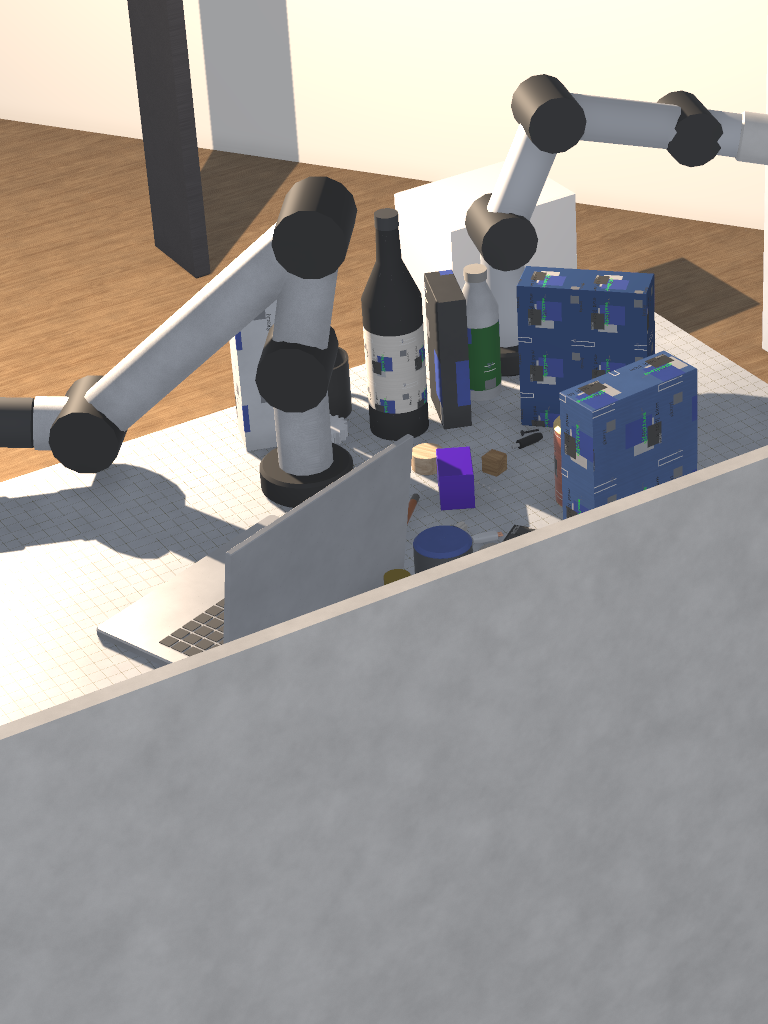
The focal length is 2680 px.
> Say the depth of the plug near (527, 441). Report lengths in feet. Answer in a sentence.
The plug near (527, 441) sits 11.1 feet from the camera.
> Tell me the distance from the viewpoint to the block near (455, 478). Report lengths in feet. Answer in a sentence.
The block near (455, 478) has a depth from the camera of 10.6 feet.
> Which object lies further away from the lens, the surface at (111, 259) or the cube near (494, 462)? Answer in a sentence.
Between the surface at (111, 259) and the cube near (494, 462), the more distant from the lens is the surface at (111, 259).
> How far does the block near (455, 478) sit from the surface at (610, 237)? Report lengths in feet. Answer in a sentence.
The block near (455, 478) lies at a distance from the surface at (610, 237) of about 9.0 feet.
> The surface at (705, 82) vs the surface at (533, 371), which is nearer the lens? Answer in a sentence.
The nearer to the camera, of the surface at (705, 82) and the surface at (533, 371), is the surface at (533, 371).
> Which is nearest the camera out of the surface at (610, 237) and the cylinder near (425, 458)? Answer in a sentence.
Between the surface at (610, 237) and the cylinder near (425, 458), the one closer to the camera is the cylinder near (425, 458).
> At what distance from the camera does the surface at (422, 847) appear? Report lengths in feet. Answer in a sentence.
The camera is separated from the surface at (422, 847) by 8.9 feet.
